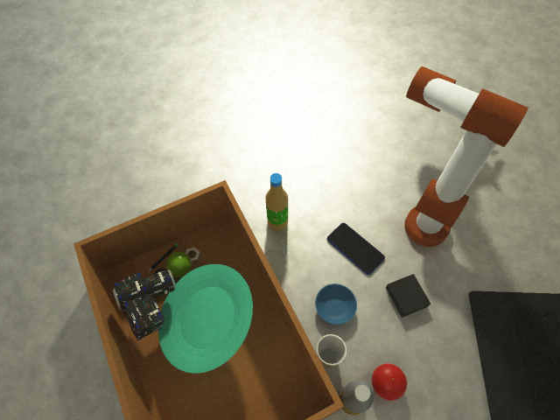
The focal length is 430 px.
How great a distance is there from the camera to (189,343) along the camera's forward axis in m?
0.998

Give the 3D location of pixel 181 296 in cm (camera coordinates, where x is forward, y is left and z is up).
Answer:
(106.1, 24.3, -21.3)

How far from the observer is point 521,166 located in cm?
133.0

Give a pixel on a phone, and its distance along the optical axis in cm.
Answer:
(355, 248), 119.6 cm

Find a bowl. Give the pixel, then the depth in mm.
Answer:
[336, 304], 1126 mm

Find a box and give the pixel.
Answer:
[141, 311]

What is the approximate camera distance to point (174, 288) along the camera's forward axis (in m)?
1.013

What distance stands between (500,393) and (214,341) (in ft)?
2.212

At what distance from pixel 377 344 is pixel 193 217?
1.902 feet

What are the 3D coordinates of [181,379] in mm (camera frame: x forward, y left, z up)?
(1042, 239, -411)

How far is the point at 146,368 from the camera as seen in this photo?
1.055 m

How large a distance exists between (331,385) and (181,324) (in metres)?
0.383

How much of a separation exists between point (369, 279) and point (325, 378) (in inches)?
13.86

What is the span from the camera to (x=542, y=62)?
1542 mm

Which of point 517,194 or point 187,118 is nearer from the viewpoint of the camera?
point 517,194

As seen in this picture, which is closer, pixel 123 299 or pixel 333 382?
pixel 123 299

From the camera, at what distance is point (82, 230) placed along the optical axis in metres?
1.244

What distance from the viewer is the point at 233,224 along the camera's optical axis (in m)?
1.244

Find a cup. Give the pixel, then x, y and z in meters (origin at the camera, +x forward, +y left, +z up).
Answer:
[331,350], at (1.070, -0.126, -0.348)

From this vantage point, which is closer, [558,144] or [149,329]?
[149,329]

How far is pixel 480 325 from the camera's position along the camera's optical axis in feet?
3.564
